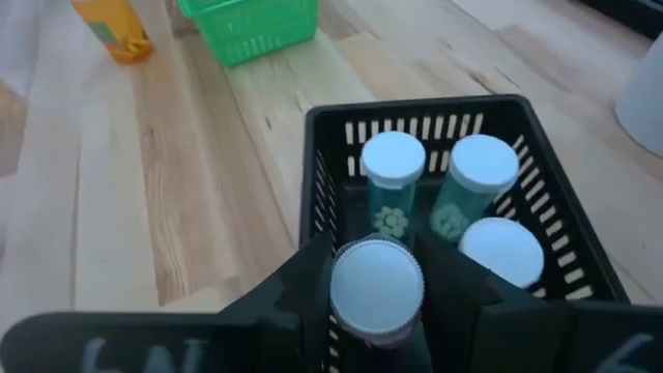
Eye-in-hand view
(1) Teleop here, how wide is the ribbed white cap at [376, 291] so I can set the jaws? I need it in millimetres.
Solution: About 23 millimetres
